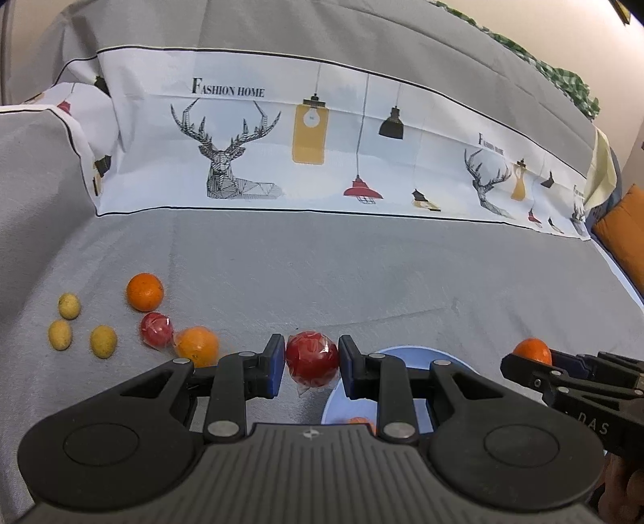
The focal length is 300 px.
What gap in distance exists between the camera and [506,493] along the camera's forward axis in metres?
0.034

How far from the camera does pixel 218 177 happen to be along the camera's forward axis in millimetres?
475

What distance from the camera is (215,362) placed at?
245mm

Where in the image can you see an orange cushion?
(625, 237)

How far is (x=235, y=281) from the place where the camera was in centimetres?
33.4

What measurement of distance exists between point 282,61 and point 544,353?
0.558m

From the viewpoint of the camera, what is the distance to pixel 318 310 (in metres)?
0.331

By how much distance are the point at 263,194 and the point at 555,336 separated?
558 mm

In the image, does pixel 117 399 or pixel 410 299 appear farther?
pixel 410 299

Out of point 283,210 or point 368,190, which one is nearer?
point 283,210

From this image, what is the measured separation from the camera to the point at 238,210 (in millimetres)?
434

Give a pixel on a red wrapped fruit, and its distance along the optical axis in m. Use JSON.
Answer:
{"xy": [312, 359], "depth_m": 0.137}

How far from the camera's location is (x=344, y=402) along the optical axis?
240mm

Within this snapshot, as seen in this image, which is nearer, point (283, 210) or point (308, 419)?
point (308, 419)

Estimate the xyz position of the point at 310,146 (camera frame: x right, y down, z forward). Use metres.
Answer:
(-0.006, -0.230, 0.527)

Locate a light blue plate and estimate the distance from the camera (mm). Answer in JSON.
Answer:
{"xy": [419, 357], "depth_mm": 288}

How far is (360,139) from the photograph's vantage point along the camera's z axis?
0.547 m

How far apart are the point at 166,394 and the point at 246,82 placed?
526mm

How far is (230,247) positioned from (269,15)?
422 millimetres

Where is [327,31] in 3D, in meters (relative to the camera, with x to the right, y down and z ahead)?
(0.026, -0.438, 0.423)
